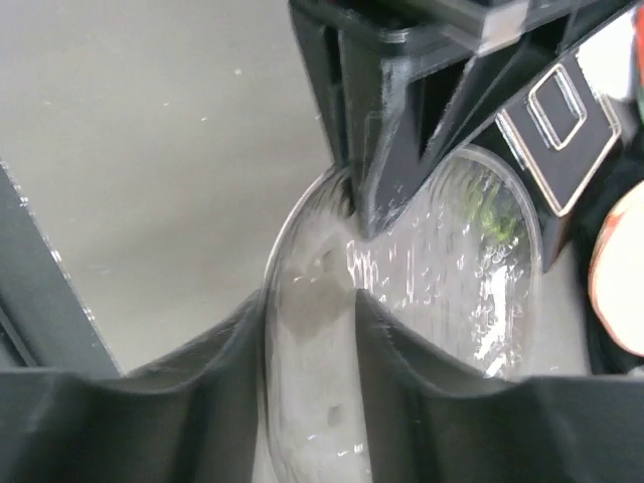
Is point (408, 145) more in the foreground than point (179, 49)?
Yes

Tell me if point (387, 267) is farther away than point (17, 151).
No

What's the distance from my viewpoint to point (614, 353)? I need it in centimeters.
About 39.7 cm

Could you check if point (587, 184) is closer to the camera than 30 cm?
No

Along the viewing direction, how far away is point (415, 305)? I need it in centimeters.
About 18.1 cm

